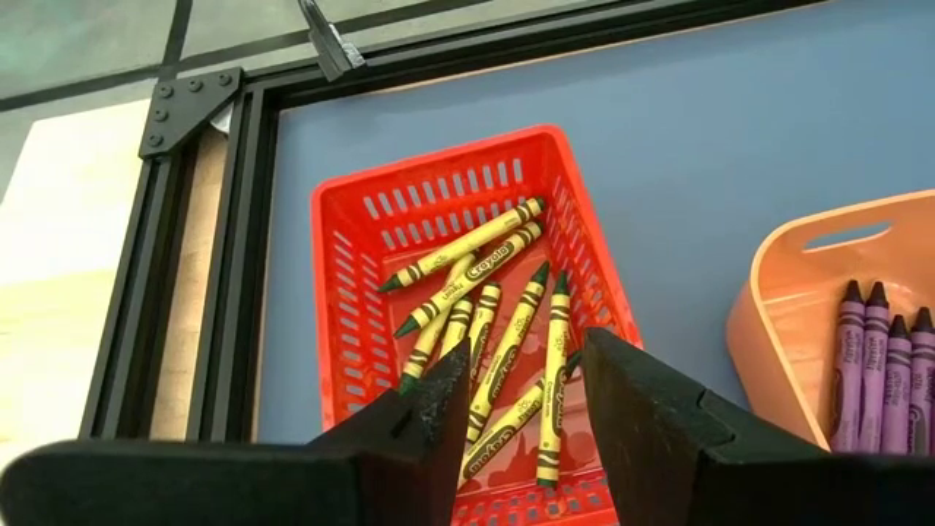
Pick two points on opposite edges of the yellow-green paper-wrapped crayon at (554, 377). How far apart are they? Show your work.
Actual size ≈ 9.1 cm
Edges: (546, 485), (562, 272)
Size in the image = √((562 - 546)² + (485 - 272)²) = 214 px
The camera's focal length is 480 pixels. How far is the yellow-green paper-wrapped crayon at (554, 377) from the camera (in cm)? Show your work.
Depth = focal length · actual size / size in the image = 480 · 9.1 / 214 = 20.4 cm
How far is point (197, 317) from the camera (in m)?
0.258
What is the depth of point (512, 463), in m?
0.204
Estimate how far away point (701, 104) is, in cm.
27.1
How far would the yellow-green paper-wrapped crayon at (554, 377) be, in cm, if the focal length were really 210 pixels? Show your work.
Depth = focal length · actual size / size in the image = 210 · 9.1 / 214 = 8.9 cm
